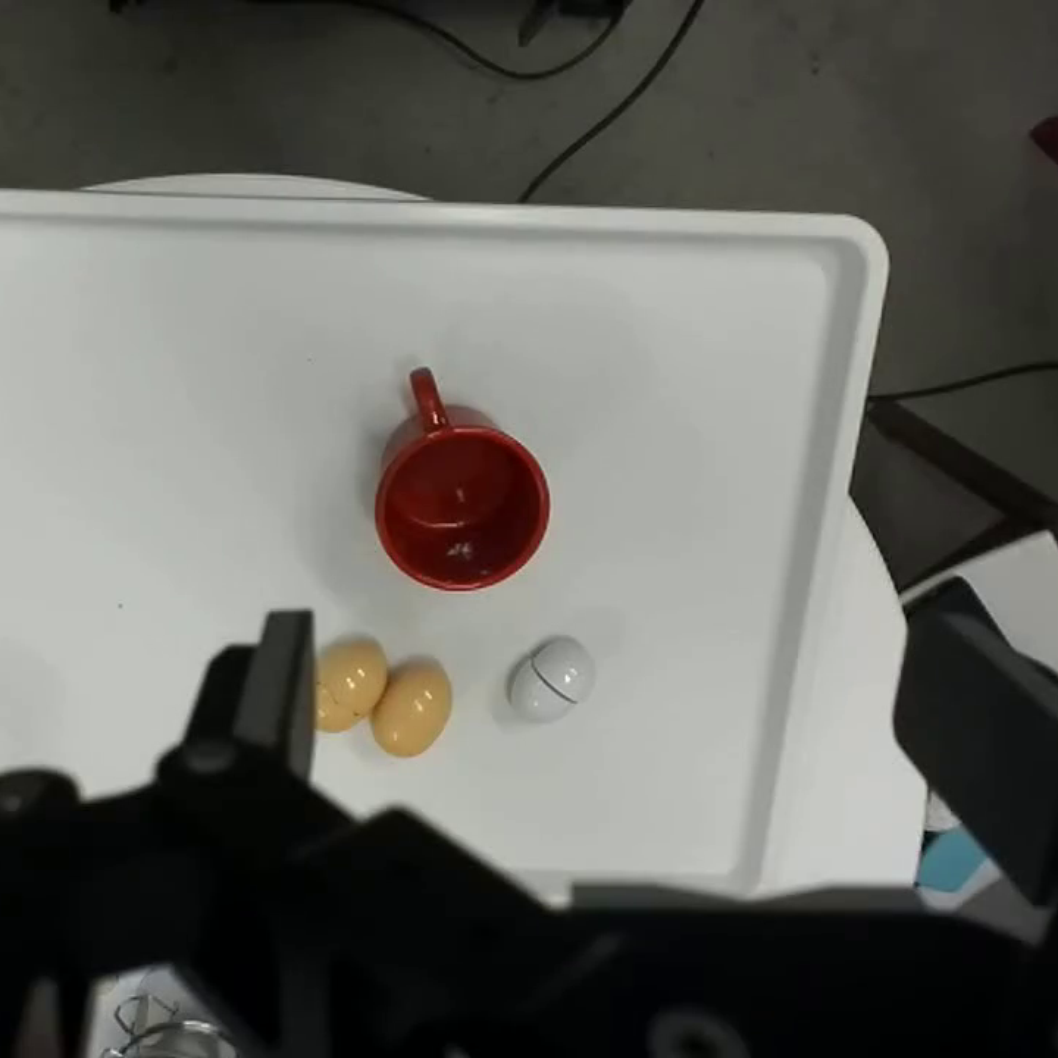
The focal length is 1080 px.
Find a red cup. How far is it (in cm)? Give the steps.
Pixel: (460, 509)
Opposite edges: (387, 448), (528, 561)
Apparent span = sqrt((528 - 387)^2 + (561 - 448)^2) = 181 px
Actual span ≈ 9.8 cm
Distance from the camera = focal length * actual span / apparent span = 1080 * 9.8 / 181 = 58.5 cm
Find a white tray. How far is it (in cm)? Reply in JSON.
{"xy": [55, 387], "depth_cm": 62.3}
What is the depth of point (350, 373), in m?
0.621
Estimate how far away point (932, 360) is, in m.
1.467
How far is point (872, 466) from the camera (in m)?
1.500
